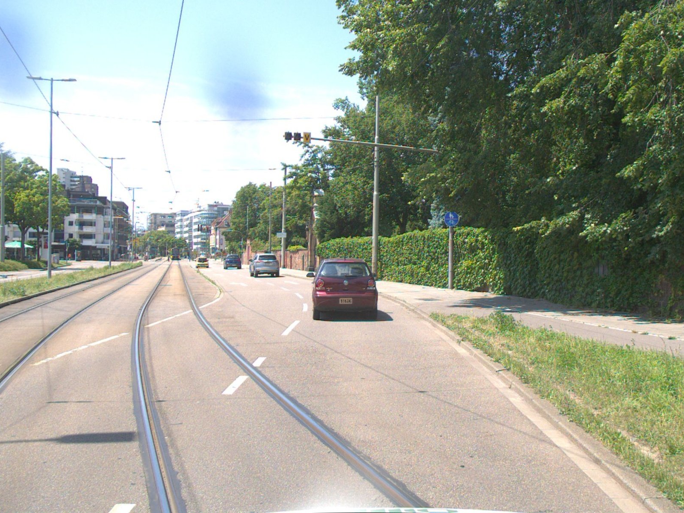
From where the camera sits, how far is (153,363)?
34.4 ft

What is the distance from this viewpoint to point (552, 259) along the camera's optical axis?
2025 cm

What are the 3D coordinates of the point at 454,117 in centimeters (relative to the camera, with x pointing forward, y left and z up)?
(1870, -306, 361)

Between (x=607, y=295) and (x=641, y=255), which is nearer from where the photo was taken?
(x=641, y=255)

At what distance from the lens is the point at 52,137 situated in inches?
1433

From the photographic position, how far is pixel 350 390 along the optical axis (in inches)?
325

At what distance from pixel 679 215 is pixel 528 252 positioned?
817 cm

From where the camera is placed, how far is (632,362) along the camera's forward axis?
8.99 meters

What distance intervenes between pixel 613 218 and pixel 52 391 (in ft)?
41.0

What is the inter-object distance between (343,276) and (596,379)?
29.3ft

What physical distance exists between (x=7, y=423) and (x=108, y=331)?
850 cm

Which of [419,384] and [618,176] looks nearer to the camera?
[419,384]

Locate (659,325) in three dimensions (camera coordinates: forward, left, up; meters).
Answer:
(14.28, -6.67, -1.39)

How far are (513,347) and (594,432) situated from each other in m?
5.39

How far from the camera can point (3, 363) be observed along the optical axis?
11028mm

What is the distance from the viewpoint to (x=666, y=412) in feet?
20.6

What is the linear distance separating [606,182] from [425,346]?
22.6 ft

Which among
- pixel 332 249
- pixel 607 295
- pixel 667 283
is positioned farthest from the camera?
pixel 332 249

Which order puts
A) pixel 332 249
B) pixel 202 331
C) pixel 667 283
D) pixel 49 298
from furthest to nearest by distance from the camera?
pixel 332 249, pixel 49 298, pixel 667 283, pixel 202 331

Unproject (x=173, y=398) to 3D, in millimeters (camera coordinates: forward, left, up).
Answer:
(7892, 1904, -1532)

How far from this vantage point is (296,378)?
30.1ft

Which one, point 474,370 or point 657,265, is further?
point 657,265

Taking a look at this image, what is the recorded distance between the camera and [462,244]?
27.5m
